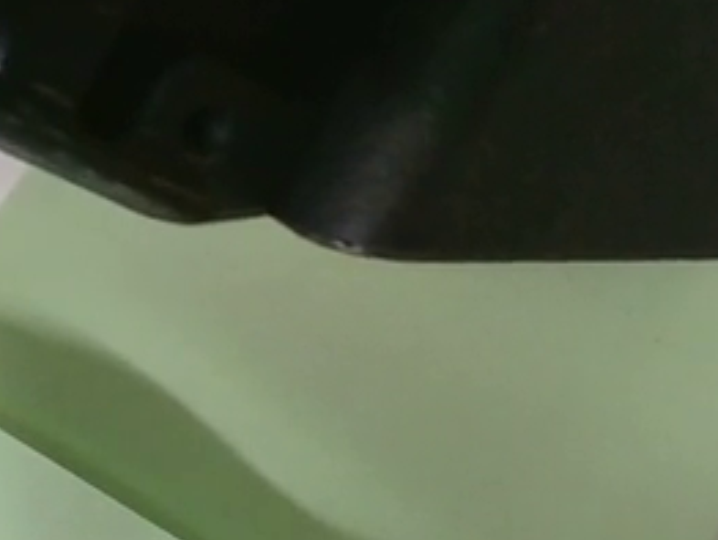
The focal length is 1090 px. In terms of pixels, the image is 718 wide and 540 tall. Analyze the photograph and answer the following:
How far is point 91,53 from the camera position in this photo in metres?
0.053

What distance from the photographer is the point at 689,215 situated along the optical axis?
7.5 centimetres

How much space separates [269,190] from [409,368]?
6.6 centimetres

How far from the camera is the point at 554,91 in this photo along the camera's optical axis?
0.063 m

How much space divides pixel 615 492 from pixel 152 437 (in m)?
0.053

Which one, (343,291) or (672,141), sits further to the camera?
(343,291)

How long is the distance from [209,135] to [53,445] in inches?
3.21

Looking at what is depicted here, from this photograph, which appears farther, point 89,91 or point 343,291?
point 343,291

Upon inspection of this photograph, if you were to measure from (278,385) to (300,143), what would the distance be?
68 millimetres

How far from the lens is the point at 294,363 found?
0.423ft

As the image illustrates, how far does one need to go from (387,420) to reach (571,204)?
0.061 metres

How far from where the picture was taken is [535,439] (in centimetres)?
12.1

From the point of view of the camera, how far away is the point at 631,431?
0.393ft

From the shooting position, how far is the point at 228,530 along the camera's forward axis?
0.403 ft

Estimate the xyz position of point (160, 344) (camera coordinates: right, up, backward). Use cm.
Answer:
(-2.5, -0.9, -13.2)

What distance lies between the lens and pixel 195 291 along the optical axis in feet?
0.440

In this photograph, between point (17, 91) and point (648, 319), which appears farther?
point (648, 319)

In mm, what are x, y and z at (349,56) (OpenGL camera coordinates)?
(-1, 12, -63)

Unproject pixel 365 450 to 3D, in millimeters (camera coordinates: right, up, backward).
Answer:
(1, -21, -123)

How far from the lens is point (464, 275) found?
0.424 ft
